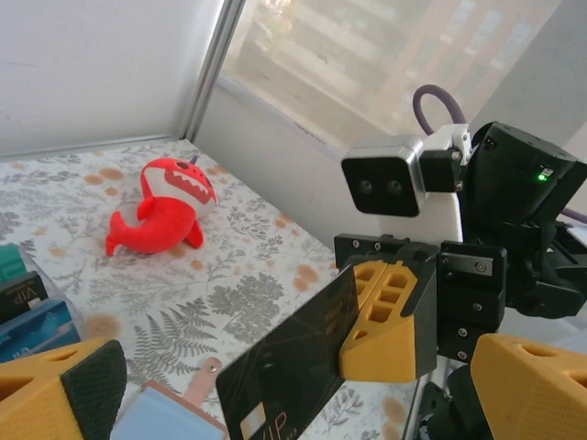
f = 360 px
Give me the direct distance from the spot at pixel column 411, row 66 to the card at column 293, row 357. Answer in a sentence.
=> A straight line from the spot at pixel column 411, row 66 to the card at column 293, row 357 would be 704 millimeters long.
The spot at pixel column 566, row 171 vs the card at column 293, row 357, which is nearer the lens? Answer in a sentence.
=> The spot at pixel column 566, row 171 and the card at column 293, row 357 differ in depth, and the closer of them is the card at column 293, row 357.
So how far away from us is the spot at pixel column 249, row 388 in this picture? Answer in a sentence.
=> Measured from the camera, the spot at pixel column 249, row 388 is 120 millimeters away.
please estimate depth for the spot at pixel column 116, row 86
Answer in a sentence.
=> By my estimate, the spot at pixel column 116, row 86 is 707 millimeters from the camera.
